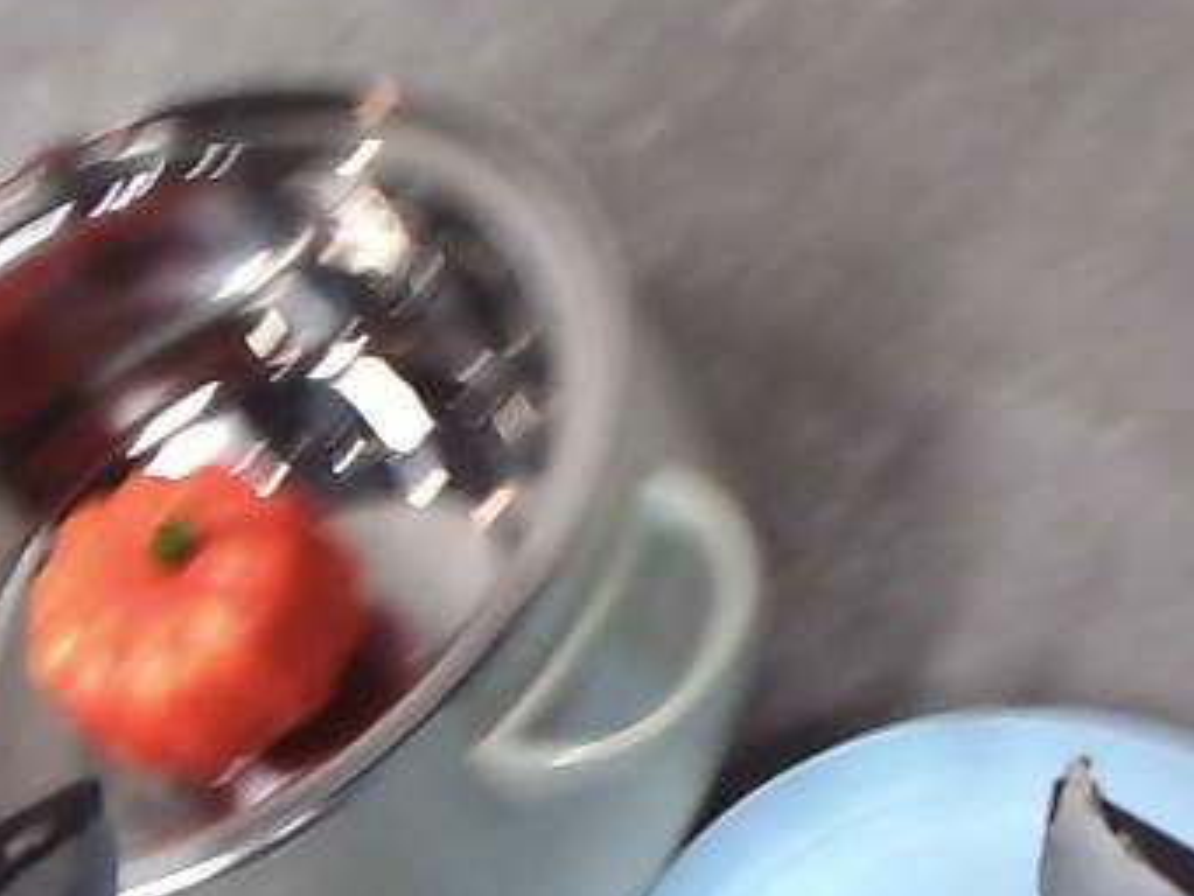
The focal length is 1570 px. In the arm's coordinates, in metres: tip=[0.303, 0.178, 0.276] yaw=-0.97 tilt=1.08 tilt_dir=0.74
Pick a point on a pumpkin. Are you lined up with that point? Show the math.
Pumpkin: pixel (187, 631)
Going straight down, the gripper lands: below the image
Offset right in the image ~ -0.130 m
Offset up in the image ~ 0.144 m
Image right, in the arm's axes = (cos(yaw), sin(yaw)) = (cos(-0.97), sin(-0.97)) = (0.565, -0.825)
Image up, in the arm's axes = (-sin(yaw), cos(yaw)) = (0.825, 0.565)
Move = offset right * image right + offset up * image up = -0.130 * (0.565, -0.825) + 0.144 * (0.825, 0.565) = (0.045, 0.189) m
Target = tip + move = (0.303, 0.178) + (0.045, 0.189) = (0.348, 0.367) m
Length of the move = sqrt(0.045**2 + 0.189**2) = 0.194 m
Lined up (within 0.02 m)? 0.194 >= 0.02, so no
